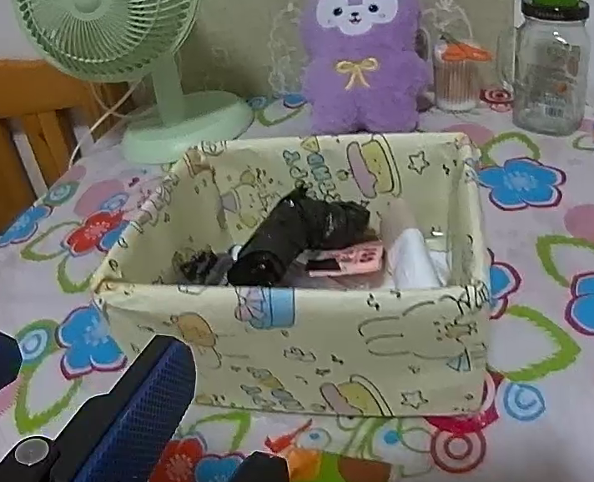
Query: Find the distance between pixel (17, 273) and pixel (218, 446). (Unit: m) Leave out the unit.
Result: 0.299
Query: Identify the one closer to the camera: pixel (42, 281) or pixel (115, 170).
Result: pixel (42, 281)
Query: Could you estimate how far pixel (218, 446) is from the camera (m)? Leave out the unit.
Result: 0.278
Query: What's the depth to pixel (95, 50) (m)? Leave out the unit.
Result: 0.473
Query: Camera-wise, pixel (528, 454) or pixel (309, 52), which is closer?
Result: pixel (528, 454)
Query: From this vantage point, how far off is pixel (17, 273) (m)? Leave out the unit.
Result: 0.453
Query: How much distance lies between pixel (309, 52) and pixel (115, 170), point to point (m)? Leave out the unit.
Result: 0.270
Query: how far is pixel (528, 454) from pixel (95, 50) in real life
(Unit: m) Leave out the unit.
Result: 0.506
